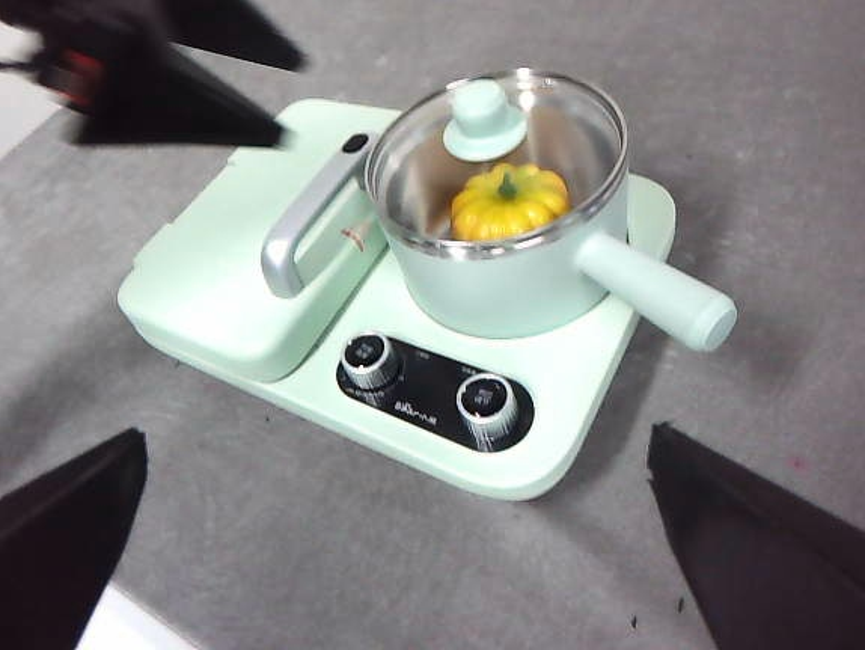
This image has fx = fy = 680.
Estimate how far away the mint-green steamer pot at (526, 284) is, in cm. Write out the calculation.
Physical span: about 14.5 cm
Edges: (423, 309), (626, 190)
Span in the image = sqrt((626 - 423)^2 + (309 - 190)^2) = 235 px
Depth = focal length * physical span / span in the image = 680 * 14.5 / 235 = 42.0 cm
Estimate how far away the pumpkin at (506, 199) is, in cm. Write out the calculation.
Physical span: about 7.5 cm
Edges: (451, 211), (566, 187)
Span in the image = sqrt((566 - 451)^2 + (211 - 187)^2) = 117 px
Depth = focal length * physical span / span in the image = 680 * 7.5 / 117 = 43.6 cm
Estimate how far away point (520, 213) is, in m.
0.42
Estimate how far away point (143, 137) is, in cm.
30.8
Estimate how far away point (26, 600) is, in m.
0.09
